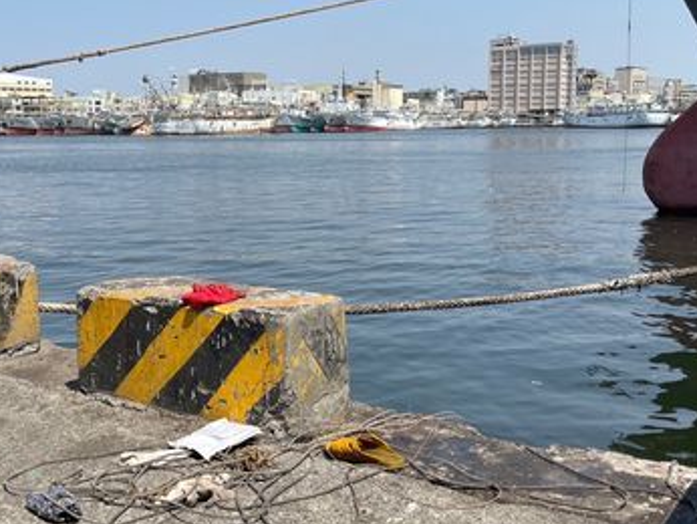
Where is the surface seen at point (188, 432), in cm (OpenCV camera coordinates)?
(-81, 86, 445)

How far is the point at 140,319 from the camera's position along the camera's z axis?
479cm

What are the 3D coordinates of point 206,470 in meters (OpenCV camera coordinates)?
(-0.64, 0.93, 3.96)

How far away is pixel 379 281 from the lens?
1586 centimetres

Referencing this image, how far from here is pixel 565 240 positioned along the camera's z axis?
21.4 metres

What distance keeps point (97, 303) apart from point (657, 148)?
20285mm

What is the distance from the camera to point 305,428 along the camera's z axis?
4472 millimetres

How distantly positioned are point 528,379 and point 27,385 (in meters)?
5.87

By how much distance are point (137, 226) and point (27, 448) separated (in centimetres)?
2197

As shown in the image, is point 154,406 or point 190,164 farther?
point 190,164

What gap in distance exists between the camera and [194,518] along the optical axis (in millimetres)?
3584

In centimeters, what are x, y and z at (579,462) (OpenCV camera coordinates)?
(105, 92, 419)

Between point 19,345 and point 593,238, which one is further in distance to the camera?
point 593,238

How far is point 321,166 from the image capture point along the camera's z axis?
60224 millimetres

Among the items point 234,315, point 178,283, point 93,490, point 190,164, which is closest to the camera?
point 93,490

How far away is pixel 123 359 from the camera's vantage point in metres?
4.88

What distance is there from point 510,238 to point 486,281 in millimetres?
6195

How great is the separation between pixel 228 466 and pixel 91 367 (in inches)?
55.3

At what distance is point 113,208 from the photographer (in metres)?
31.4

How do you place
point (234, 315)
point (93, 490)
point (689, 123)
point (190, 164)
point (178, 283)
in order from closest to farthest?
point (93, 490) → point (234, 315) → point (178, 283) → point (689, 123) → point (190, 164)

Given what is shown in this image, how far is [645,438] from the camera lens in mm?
7956

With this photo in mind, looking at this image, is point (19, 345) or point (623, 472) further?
point (19, 345)

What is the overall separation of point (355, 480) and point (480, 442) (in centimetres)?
81
